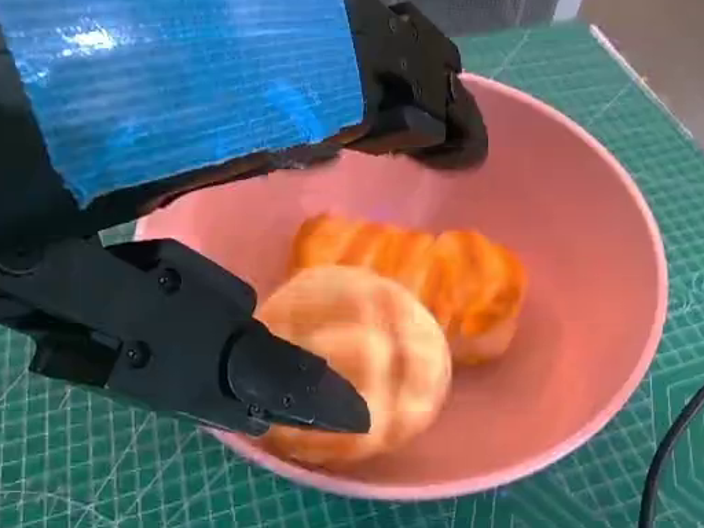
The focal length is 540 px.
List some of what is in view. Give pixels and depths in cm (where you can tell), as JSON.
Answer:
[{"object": "pink bowl", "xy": [585, 266], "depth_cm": 22.9}, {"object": "orange glazed pastry", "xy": [420, 272], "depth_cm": 22.5}, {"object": "round bread roll", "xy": [352, 377]}]

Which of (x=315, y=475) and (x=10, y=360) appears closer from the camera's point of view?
(x=315, y=475)

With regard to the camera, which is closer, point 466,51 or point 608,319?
point 608,319

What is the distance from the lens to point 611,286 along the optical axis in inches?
8.41

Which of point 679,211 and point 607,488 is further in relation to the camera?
point 679,211

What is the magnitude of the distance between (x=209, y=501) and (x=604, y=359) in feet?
0.582

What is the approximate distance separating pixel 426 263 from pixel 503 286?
0.110ft

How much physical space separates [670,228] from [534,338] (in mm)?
159

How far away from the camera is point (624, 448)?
0.250 meters

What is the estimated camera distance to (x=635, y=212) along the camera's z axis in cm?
21.0

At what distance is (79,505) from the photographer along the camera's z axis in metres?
0.237

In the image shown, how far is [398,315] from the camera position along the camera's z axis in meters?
0.186

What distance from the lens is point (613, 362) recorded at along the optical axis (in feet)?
0.627

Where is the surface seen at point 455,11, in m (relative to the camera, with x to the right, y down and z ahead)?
(0.225, -0.544, 1.168)

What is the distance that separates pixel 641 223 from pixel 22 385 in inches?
11.57

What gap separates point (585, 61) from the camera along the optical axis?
0.429m

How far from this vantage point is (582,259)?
23.1 cm

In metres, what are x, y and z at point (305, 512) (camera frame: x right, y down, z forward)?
(-0.020, 0.110, 0.235)
